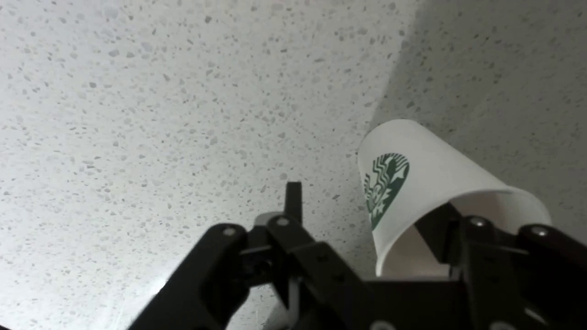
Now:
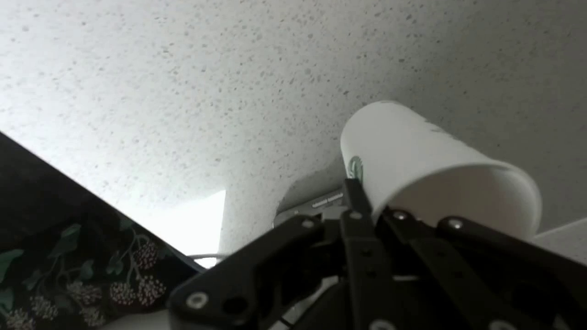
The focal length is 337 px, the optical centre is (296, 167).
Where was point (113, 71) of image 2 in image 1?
[20, 192]
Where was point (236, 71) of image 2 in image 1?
[185, 179]
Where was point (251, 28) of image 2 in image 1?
[199, 128]
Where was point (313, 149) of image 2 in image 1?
hidden
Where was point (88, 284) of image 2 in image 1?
out of view
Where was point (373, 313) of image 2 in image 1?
on the gripper
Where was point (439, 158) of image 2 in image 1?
moved
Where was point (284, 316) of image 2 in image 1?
on the gripper
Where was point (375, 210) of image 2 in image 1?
on the gripper
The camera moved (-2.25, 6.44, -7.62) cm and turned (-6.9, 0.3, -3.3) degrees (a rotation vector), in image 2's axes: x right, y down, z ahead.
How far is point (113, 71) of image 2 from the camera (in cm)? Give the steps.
Same point in image 1: (20, 192)
Lens distortion: small
Without the rotation = (20, 192) rotated by (6.9, -0.3, 3.3) degrees = (17, 135)
Disparity in x = 17 - 113 = -96 px
Pixels from centre = 17 - 296 = -279 px
Depth = (focal length * move right - pixels from centre * move ahead) / disparity = (337 * (-2.25) - (-279) * (-7.62)) / (-96) = (-758.25 - 2125.98) / (-96) = -2884.23 / (-96) = 30.0 cm
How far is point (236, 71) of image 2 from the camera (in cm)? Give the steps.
Same point in image 1: (185, 179)
Lens distortion: small
Without the rotation = (185, 179) rotated by (6.9, -0.3, 3.3) degrees = (183, 132)
Disparity in y = 132 - 71 = 61 px
Pixels from centre = 132 - 167 = -35 px
Depth = (focal length * move down - pixels from centre * move ahead) / disparity = (337 * 6.44 - (-35) * (-7.62)) / 61 = (2170.28 - 266.7) / 61 = 1903.58 / 61 = 31.2 cm
